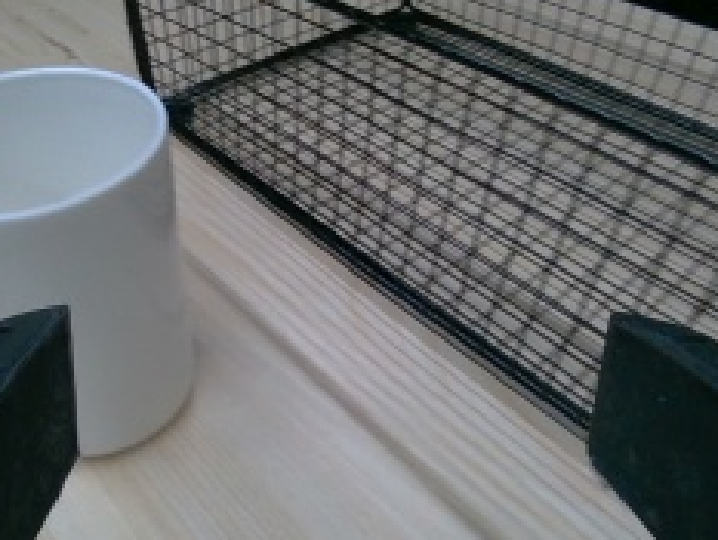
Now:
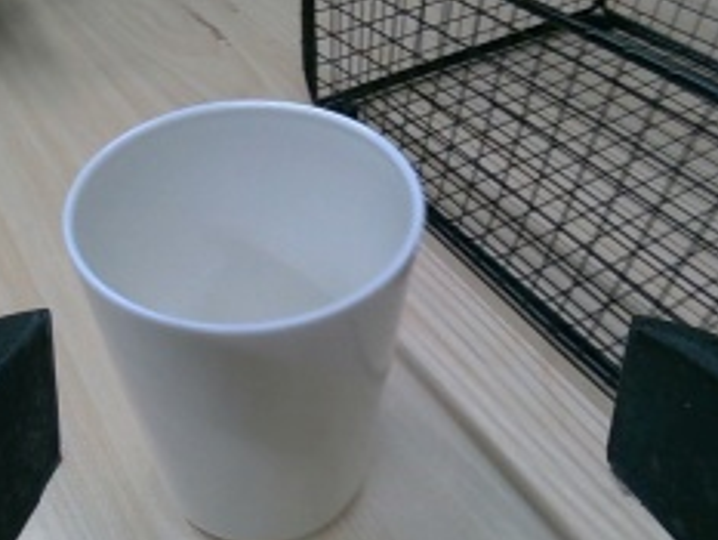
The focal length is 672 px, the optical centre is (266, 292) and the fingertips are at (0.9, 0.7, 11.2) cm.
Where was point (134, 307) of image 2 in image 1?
out of view
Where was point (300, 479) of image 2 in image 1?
[130, 393]
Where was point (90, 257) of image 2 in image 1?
out of view
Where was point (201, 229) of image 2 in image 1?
[16, 187]
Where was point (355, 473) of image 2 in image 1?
[181, 385]
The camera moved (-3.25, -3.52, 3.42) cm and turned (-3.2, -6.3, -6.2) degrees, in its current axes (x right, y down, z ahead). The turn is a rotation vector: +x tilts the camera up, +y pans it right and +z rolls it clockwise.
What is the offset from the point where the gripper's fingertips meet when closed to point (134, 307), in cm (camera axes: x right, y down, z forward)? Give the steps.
Same point in image 1: out of view, so can't triangulate
Depth ≈ 12.2 cm
Right of the camera = (x − centre x) × depth ÷ focal length = (134 − 266) × 12.2 ÷ 672 = -2.4 cm
Down from the camera = (y − centre y) × depth ÷ focal length = (307 − 292) × 12.2 ÷ 672 = 0.3 cm
Offset = (right, down, depth) − fingertips = (-2.4, 0.3, 12.2) − (0.9, 0.7, 11.2) = (-3.3, -0.4, 1.0) cm
Between the fingers? maybe
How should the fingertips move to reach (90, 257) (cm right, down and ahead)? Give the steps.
Same point in image 1: out of view, so can't triangulate
Depth ≈ 14.2 cm
Right of the camera = (x − centre x) × depth ÷ focal length = (90 − 266) × 14.2 ÷ 672 = -3.7 cm
Down from the camera = (y − centre y) × depth ÷ focal length = (257 − 292) × 14.2 ÷ 672 = -0.7 cm
Offset = (right, down, depth) − fingertips = (-3.7, -0.7, 14.2) − (0.9, 0.7, 11.2) = (-4.6, -1.4, 3.0) cm
Between the fingers? no
